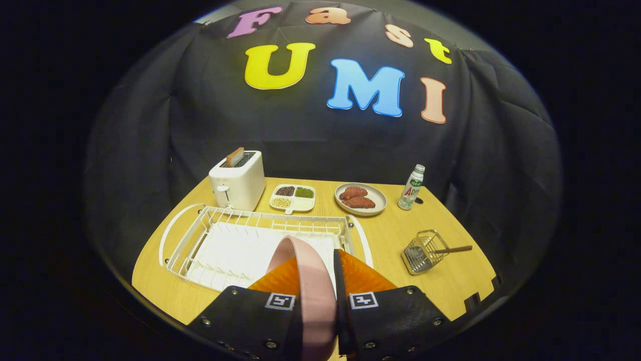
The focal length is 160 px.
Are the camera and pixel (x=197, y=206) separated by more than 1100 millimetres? No
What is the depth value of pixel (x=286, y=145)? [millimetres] 709 millimetres
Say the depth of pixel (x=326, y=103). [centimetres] 62.7 centimetres
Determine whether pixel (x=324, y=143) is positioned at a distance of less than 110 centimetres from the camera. Yes
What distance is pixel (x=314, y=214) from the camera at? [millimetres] 530 millimetres
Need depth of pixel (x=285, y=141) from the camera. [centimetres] 70.1 centimetres
